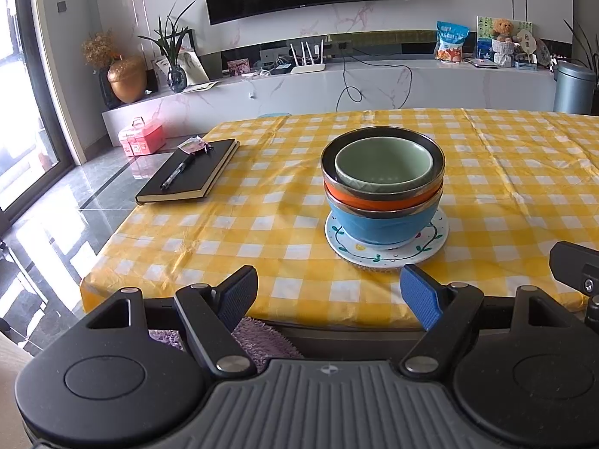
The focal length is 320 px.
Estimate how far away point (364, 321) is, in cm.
29.8
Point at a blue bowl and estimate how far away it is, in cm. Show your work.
Pixel: (385, 232)
Opposite edges: (339, 222), (430, 219)
Span in the image = √((430 − 339)² + (222 − 219)²) = 91 px
Real span ≈ 9.4 cm
Distance from the camera = focal length × real span ÷ span in the image = 320 × 9.4 ÷ 91 = 33.1 cm
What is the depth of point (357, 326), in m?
0.30
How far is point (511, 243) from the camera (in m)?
0.34
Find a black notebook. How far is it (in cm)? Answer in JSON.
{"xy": [199, 176], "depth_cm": 53.3}
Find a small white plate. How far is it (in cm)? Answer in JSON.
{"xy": [433, 236], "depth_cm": 35.6}
